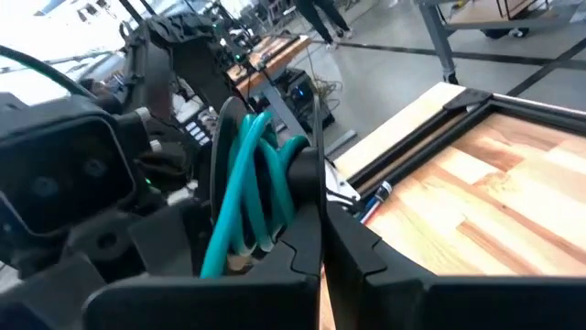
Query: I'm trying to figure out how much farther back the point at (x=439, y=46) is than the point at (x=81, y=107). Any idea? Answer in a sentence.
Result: The point at (x=439, y=46) is 1672 mm farther back.
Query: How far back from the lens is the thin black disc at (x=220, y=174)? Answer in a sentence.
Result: I'd estimate 102 mm.
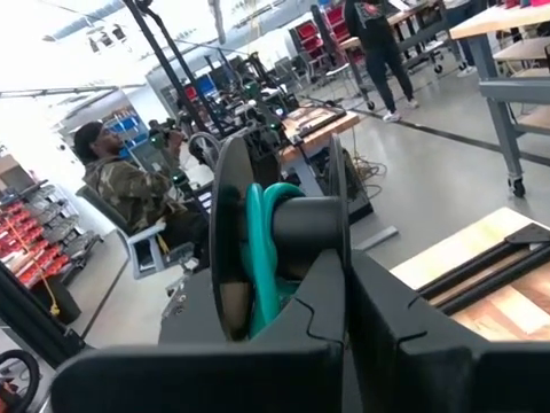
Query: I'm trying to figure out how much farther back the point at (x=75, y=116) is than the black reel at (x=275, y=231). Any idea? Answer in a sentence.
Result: The point at (x=75, y=116) is 4719 mm farther back.
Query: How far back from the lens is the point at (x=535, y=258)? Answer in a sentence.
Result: I'd estimate 571 mm.
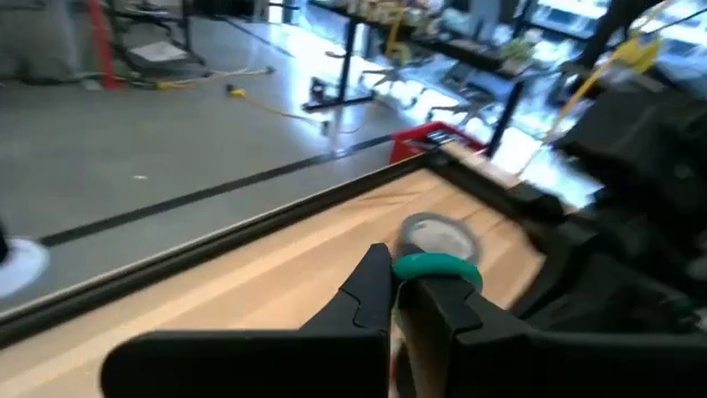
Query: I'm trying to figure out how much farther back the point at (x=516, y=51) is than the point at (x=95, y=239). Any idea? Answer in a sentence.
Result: The point at (x=516, y=51) is 269 mm farther back.
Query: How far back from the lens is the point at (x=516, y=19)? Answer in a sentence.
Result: I'd estimate 3137 mm.
